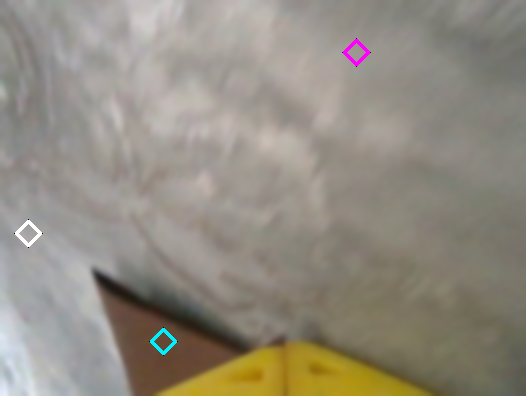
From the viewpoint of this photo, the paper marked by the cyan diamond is 0.135 m away.
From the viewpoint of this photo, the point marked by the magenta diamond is 0.065 m away.
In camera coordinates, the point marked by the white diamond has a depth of 0.238 m.
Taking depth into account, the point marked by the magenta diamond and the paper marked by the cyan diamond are 0.098 m apart.
